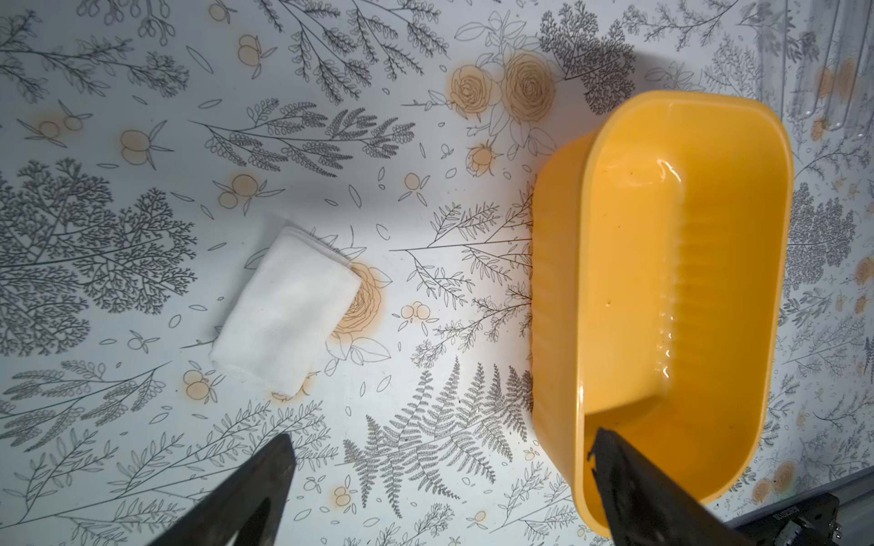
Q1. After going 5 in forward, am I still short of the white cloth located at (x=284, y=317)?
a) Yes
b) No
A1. b)

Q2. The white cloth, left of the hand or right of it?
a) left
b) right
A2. a)

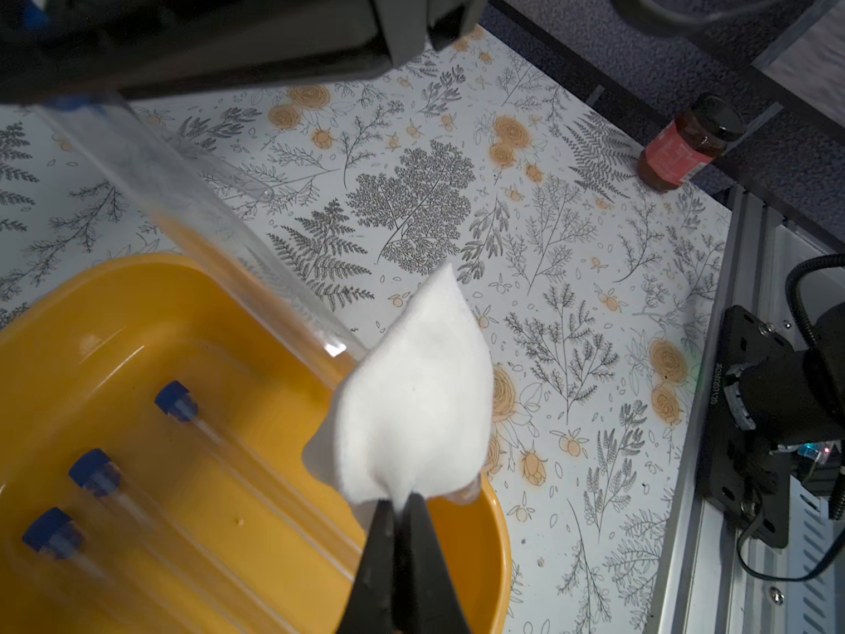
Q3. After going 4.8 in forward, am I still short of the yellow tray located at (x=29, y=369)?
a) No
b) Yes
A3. a)

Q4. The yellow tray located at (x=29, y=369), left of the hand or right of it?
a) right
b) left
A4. b)

